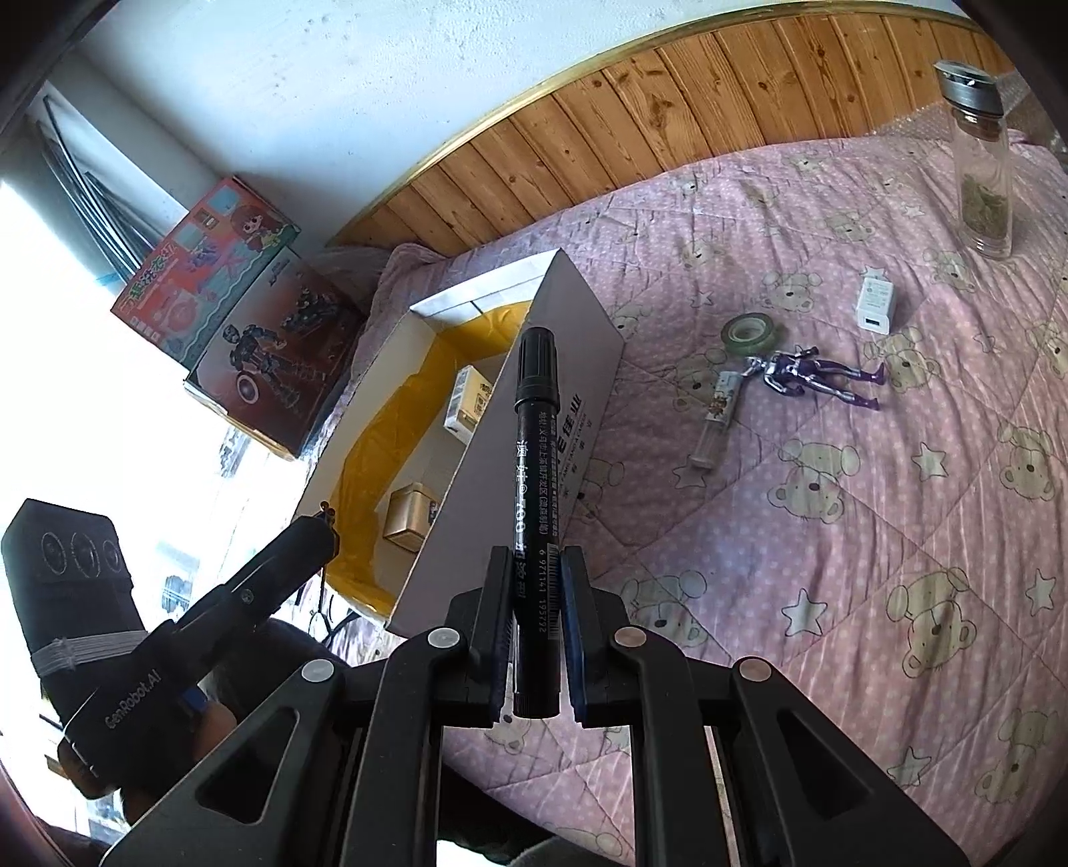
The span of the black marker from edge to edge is 13 mm.
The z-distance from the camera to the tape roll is 290 mm.
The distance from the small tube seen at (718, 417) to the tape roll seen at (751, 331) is 88 mm.
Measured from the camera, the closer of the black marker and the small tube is the black marker.
